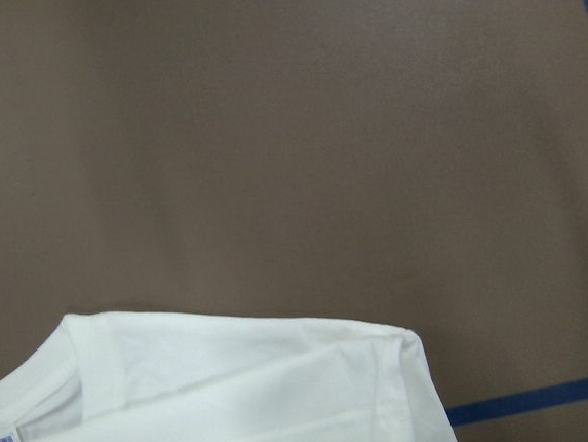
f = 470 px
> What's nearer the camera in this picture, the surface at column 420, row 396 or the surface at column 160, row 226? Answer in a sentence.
Comparing the surface at column 420, row 396 with the surface at column 160, row 226, the nearer to the camera is the surface at column 420, row 396.
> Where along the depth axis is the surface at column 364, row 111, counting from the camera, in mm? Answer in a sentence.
Looking through the camera, the surface at column 364, row 111 is about 253 millimeters away.
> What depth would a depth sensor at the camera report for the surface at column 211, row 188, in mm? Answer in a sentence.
Looking through the camera, the surface at column 211, row 188 is about 272 millimeters away.
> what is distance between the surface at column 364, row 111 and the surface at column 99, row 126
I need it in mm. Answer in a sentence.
The surface at column 364, row 111 and the surface at column 99, row 126 sit about 160 millimeters from each other.
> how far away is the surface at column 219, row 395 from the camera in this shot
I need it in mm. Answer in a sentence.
The distance between the lens and the surface at column 219, row 395 is 266 millimeters.
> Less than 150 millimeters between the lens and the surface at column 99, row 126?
no
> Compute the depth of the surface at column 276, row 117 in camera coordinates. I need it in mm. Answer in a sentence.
The camera sees the surface at column 276, row 117 at a depth of 264 millimeters.
